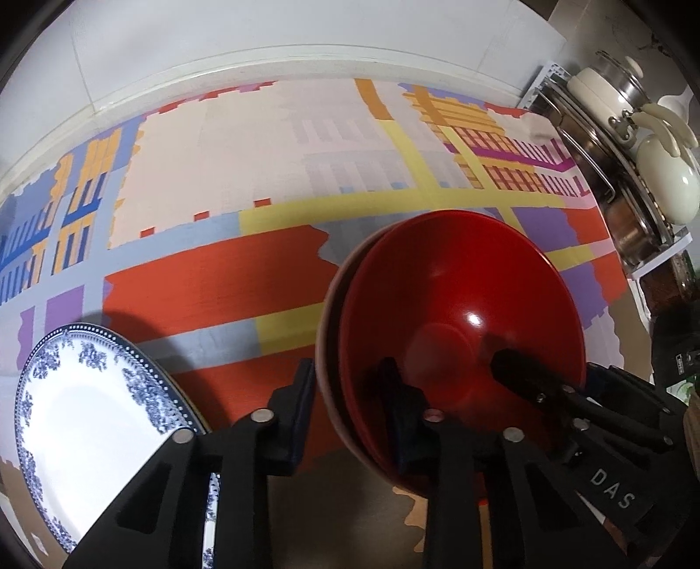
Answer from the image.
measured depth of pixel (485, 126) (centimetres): 30.9
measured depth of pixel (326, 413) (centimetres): 14.5
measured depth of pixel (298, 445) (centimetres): 7.0
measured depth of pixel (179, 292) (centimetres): 15.5
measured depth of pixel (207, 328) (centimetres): 15.0
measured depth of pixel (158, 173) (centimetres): 18.6
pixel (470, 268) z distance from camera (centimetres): 12.9
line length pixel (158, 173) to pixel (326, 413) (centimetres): 24.9
